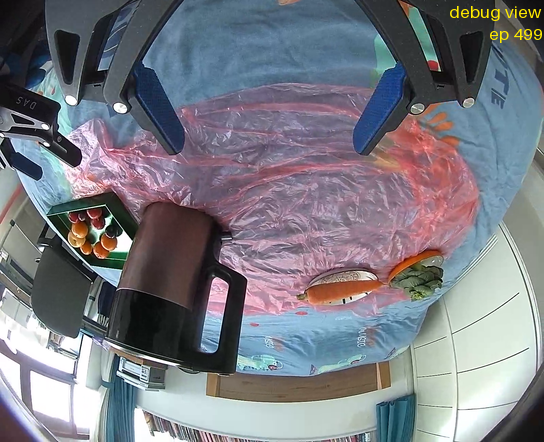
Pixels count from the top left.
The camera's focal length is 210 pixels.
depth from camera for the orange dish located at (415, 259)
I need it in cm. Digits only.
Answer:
39.7
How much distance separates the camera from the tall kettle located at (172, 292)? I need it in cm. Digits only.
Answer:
22.3
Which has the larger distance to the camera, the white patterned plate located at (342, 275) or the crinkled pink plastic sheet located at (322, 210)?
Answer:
white patterned plate
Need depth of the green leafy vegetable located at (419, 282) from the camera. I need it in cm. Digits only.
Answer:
39.7
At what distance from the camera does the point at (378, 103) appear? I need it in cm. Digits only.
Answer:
7.6
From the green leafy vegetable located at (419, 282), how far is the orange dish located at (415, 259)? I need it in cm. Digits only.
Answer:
6.4
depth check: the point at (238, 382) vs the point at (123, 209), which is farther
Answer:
point at (238, 382)
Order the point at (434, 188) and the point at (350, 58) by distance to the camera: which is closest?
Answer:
point at (350, 58)
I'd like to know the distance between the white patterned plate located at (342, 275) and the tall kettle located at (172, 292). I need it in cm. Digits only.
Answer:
36.2
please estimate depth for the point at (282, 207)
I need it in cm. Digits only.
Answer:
29.9
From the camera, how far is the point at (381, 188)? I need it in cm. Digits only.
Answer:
27.1
